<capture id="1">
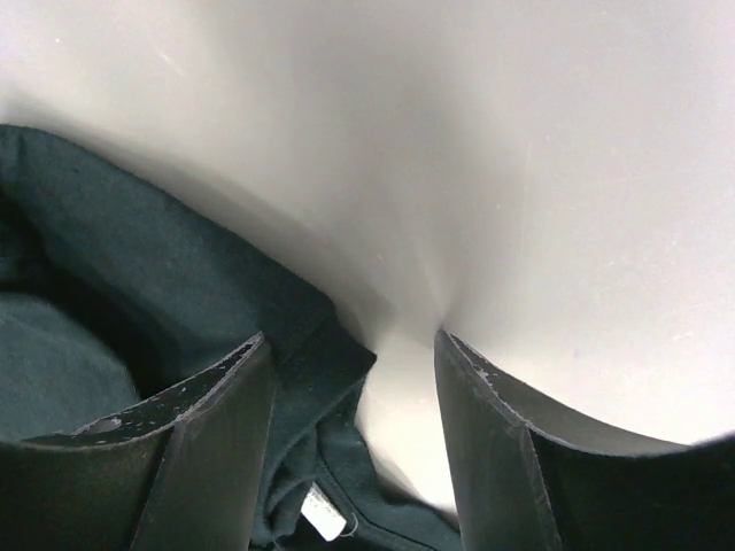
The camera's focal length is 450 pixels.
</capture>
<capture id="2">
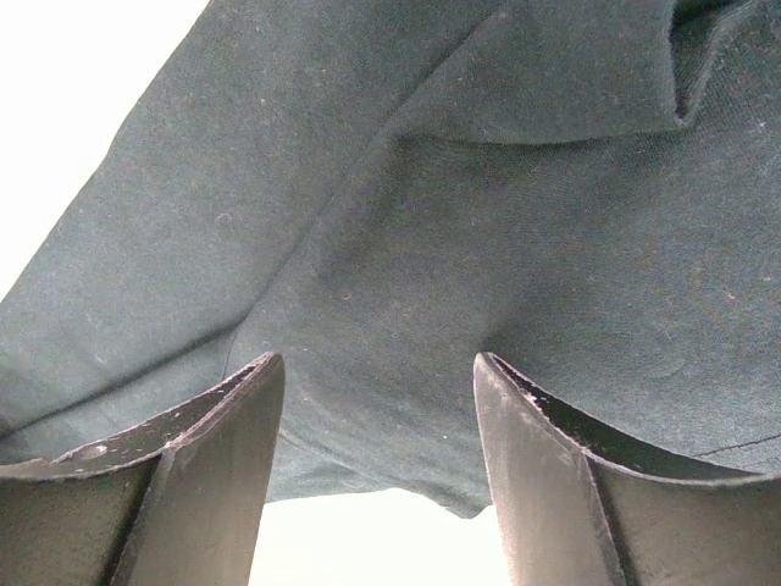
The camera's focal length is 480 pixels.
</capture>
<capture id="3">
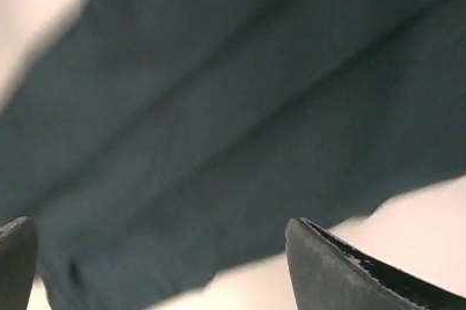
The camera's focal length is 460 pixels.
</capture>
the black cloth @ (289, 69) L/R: Right
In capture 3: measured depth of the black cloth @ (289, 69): 214 millimetres
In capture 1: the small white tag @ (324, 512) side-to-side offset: Left 14 millimetres
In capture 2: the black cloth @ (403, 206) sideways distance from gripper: Right 8 millimetres
